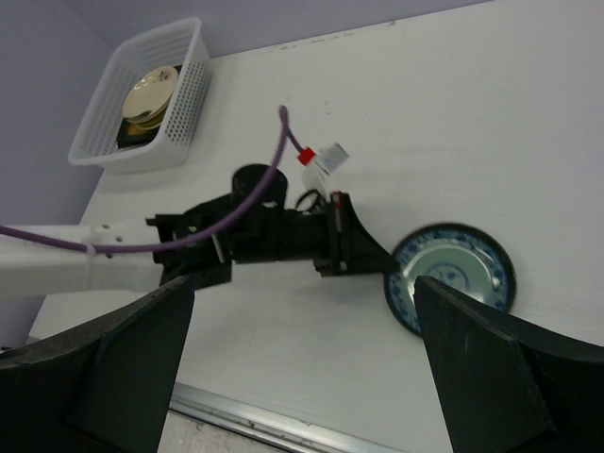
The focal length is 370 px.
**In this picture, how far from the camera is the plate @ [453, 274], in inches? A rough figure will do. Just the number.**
18

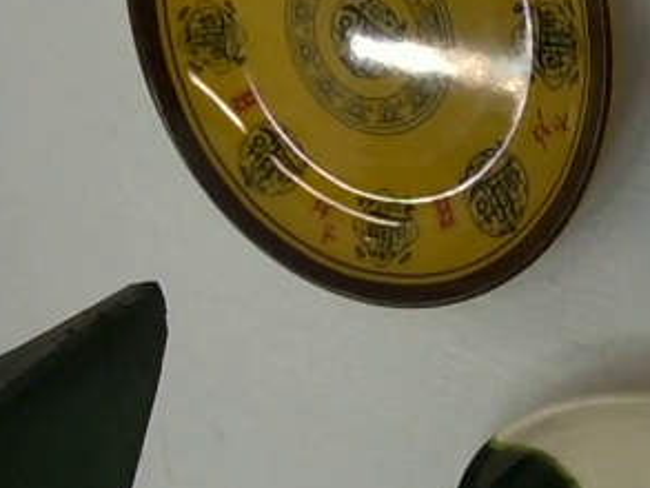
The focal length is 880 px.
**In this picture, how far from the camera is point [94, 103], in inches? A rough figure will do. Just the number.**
13

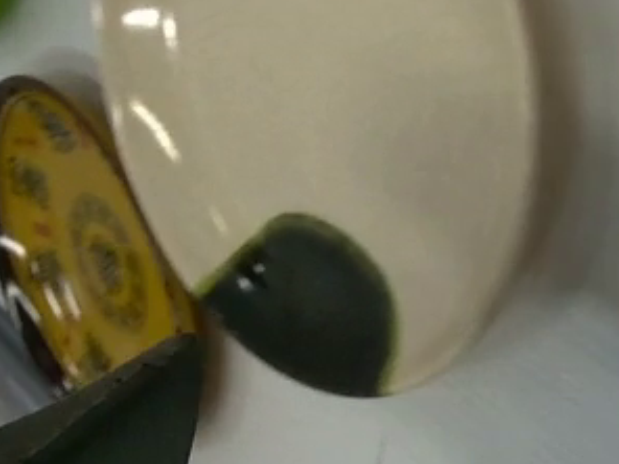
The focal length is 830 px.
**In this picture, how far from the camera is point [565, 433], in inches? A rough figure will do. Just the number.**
7

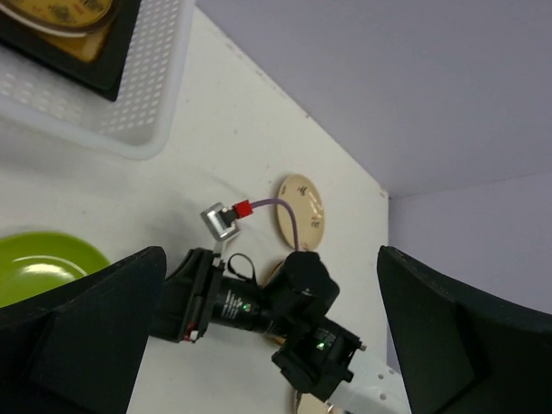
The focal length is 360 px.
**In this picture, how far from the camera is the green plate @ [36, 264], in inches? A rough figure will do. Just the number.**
13

